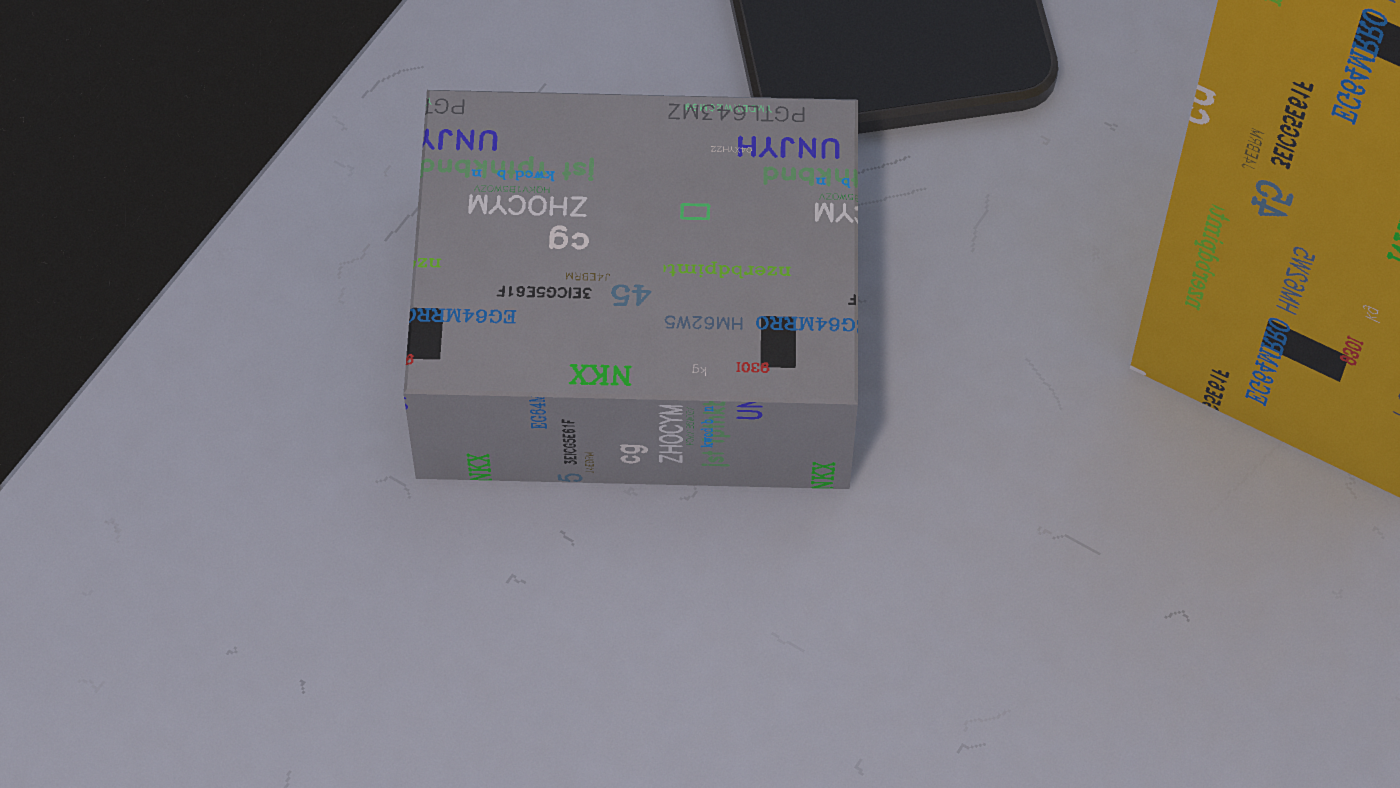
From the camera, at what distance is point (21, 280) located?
1.552 metres

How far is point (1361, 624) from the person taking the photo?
0.769m

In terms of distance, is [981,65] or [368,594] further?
[981,65]

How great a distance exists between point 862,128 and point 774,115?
0.166ft

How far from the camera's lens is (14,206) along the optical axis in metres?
1.511

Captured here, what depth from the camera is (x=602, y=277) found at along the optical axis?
0.764 meters

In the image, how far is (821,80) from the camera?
0.833 metres

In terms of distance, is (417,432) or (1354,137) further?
(417,432)

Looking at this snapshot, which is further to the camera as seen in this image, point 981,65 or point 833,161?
point 981,65

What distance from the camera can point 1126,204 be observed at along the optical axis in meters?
0.825

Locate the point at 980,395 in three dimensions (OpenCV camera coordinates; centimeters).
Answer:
(6.7, 0.0, 79.8)

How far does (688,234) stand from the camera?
0.770 m

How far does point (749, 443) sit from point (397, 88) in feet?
0.476

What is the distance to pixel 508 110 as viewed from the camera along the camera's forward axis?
2.580ft

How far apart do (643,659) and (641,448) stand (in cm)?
4.9

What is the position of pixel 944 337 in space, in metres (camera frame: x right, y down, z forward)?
(0.059, -0.014, 0.806)

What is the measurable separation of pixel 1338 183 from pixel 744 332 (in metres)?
0.140
